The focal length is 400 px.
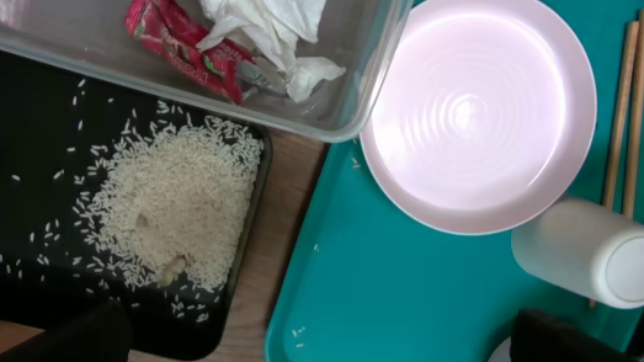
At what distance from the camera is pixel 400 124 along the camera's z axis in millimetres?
313

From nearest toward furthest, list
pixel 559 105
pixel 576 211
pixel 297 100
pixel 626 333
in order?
pixel 297 100 → pixel 576 211 → pixel 559 105 → pixel 626 333

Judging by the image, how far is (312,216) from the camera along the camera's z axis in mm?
315

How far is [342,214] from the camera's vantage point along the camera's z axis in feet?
1.064

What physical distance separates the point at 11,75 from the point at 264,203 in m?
0.208

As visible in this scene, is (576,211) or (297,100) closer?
(297,100)

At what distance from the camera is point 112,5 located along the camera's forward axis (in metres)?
0.292

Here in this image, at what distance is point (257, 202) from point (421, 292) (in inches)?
6.19

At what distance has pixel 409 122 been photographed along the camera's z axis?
31.4 cm

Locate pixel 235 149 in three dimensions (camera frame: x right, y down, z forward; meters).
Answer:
(-0.067, -0.024, 0.310)

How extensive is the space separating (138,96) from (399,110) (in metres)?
0.199

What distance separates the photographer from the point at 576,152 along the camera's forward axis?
316mm

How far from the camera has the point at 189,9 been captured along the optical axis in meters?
0.293

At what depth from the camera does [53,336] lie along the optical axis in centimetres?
7.1

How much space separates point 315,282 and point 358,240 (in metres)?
0.050

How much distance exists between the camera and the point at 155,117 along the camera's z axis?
0.303 metres

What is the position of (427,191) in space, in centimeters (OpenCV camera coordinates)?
(8.6, 0.8, 32.3)

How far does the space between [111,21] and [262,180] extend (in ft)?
0.529

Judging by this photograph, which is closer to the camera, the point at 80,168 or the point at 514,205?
the point at 80,168

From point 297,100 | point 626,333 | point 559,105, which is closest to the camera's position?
point 297,100

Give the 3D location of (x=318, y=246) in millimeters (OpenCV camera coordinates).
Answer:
(-3, 54, 326)

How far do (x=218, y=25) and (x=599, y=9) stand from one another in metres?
0.300

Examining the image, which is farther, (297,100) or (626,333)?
(626,333)
